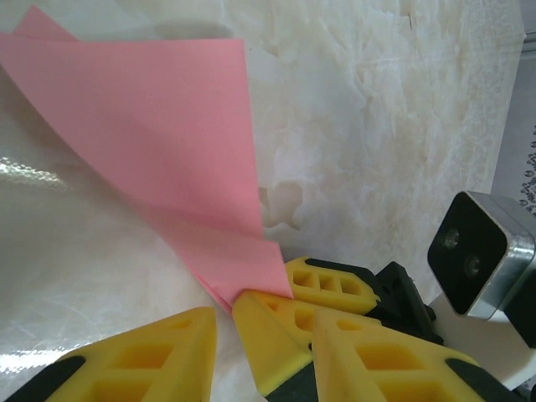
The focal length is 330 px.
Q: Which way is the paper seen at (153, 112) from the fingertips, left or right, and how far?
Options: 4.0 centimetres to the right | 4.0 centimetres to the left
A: 4.0 centimetres to the left
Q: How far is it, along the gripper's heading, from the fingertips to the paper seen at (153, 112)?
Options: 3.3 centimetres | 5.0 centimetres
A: 5.0 centimetres
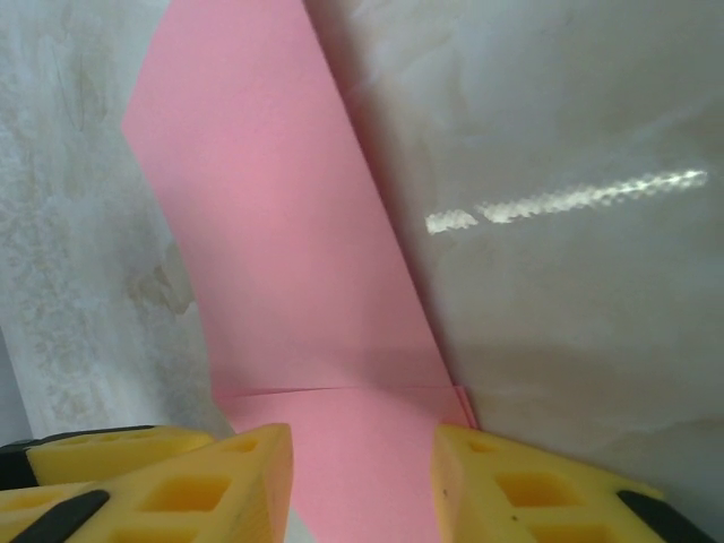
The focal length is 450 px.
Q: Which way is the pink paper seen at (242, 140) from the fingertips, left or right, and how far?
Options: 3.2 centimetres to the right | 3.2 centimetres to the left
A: 3.2 centimetres to the left
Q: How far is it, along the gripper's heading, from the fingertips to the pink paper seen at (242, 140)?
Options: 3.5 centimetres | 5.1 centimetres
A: 5.1 centimetres
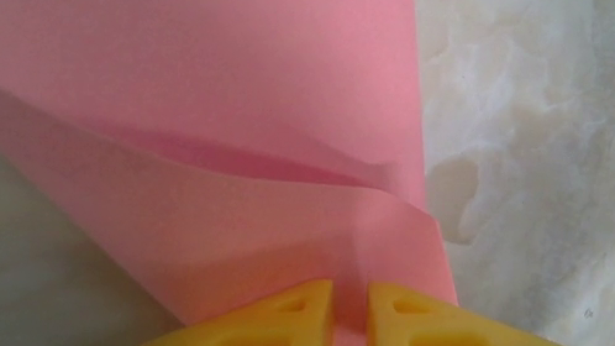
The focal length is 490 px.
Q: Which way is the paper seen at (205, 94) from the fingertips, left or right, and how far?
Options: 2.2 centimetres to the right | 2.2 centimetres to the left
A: 2.2 centimetres to the left
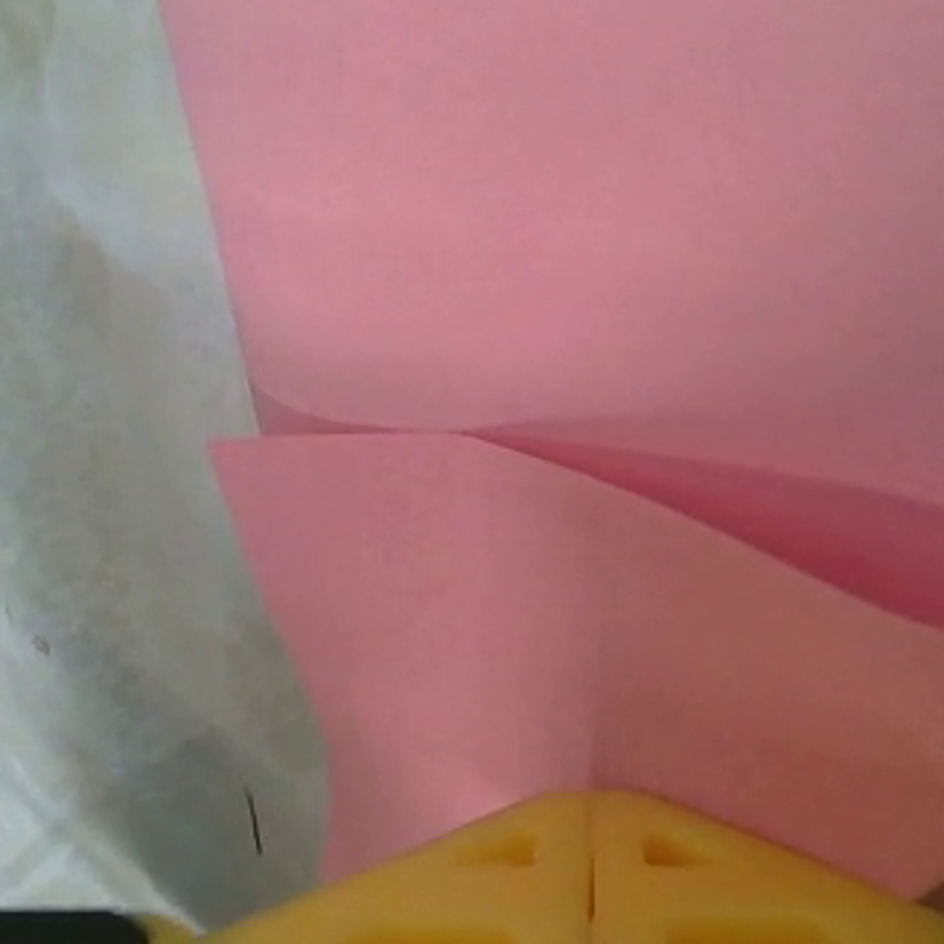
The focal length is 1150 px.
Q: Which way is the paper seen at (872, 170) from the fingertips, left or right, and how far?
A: 1.4 centimetres to the right
